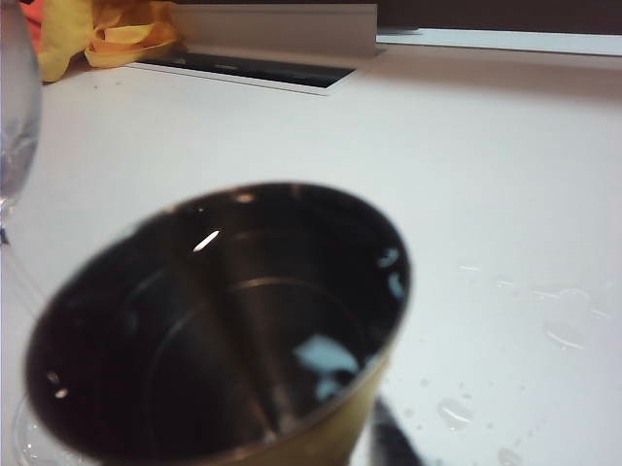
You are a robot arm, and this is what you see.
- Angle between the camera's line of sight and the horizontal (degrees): 37
